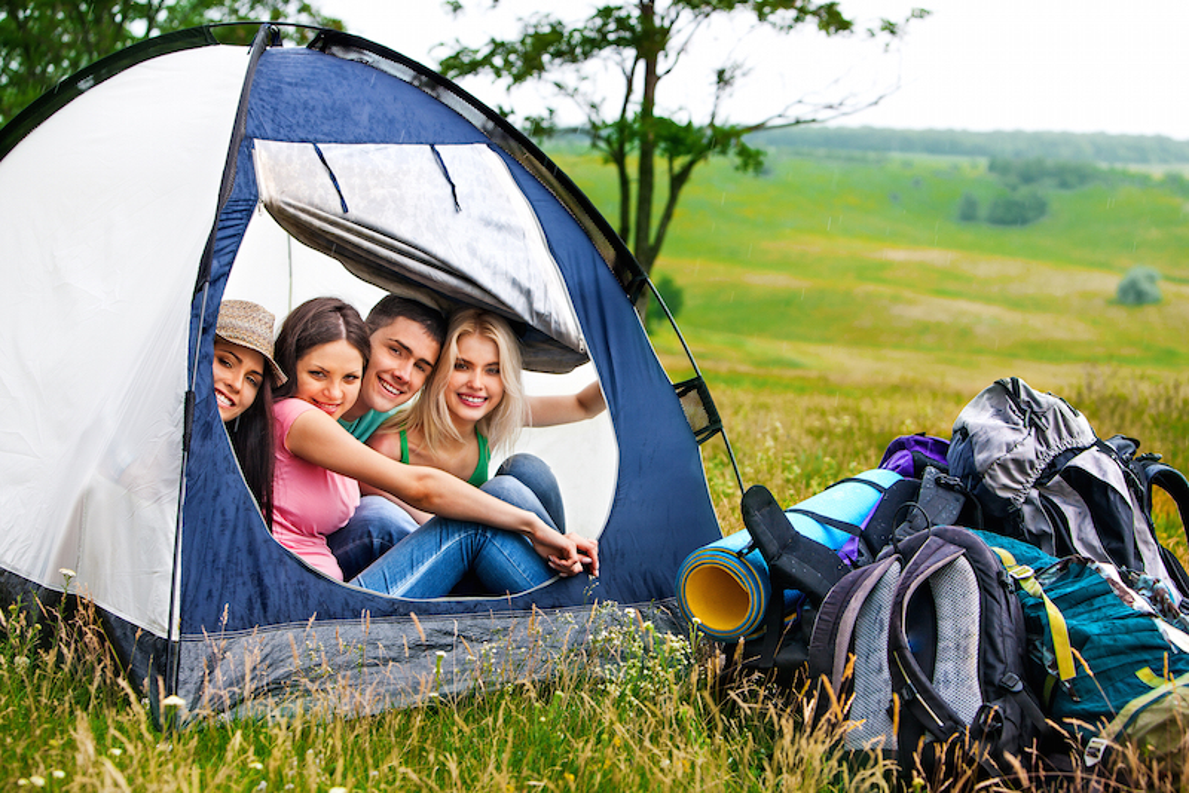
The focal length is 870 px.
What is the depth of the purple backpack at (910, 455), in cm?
346.7
